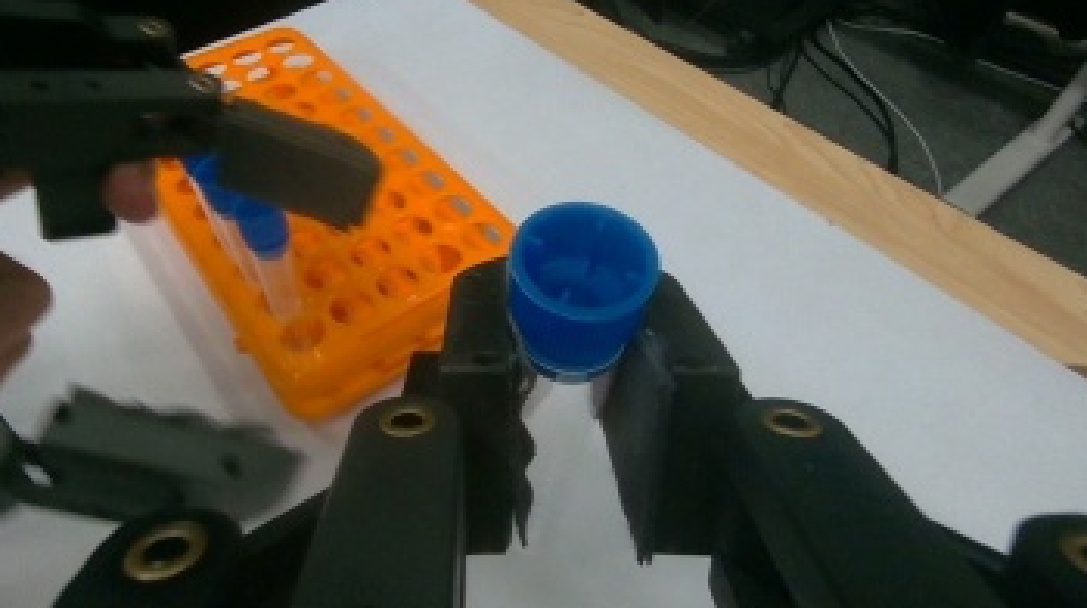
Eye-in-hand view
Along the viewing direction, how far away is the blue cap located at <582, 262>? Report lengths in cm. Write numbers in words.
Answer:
nine centimetres
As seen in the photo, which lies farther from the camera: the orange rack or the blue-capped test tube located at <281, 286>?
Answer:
the orange rack
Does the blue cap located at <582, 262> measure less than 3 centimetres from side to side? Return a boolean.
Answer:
true
